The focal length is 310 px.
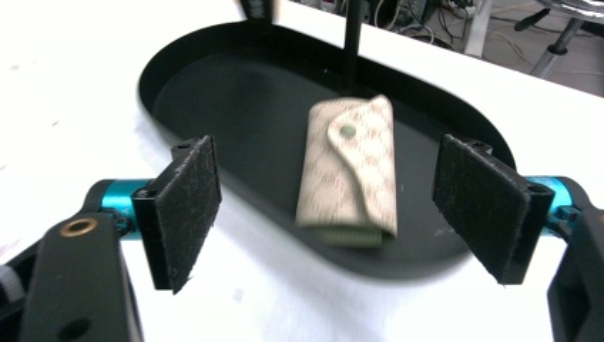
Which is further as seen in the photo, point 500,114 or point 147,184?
point 500,114

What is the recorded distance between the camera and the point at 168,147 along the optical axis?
24.5 cm

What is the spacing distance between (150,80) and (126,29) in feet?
0.48

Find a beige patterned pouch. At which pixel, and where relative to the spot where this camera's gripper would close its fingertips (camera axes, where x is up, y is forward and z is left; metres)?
(352, 171), offset (0.006, 0.075, -0.022)

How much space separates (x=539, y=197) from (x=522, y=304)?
0.14 m

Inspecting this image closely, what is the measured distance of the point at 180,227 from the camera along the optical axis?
8.2cm

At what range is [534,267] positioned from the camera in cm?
18.2

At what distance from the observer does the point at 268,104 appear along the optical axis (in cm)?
27.3

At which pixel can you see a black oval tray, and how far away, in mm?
[235,91], 285 mm

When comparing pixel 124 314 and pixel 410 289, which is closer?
pixel 124 314

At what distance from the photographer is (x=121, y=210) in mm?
78

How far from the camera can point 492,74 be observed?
0.31 meters

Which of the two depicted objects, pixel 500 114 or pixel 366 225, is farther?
pixel 500 114

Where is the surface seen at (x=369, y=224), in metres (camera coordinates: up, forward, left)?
(-0.030, 0.172, -0.038)

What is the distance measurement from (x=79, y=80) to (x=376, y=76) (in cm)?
28.5

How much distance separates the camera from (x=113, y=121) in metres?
0.27

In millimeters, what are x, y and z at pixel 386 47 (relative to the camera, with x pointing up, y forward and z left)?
(139, 349, -96)

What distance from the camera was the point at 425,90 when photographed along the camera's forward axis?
24.0cm

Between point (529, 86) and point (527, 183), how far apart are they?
0.29 metres
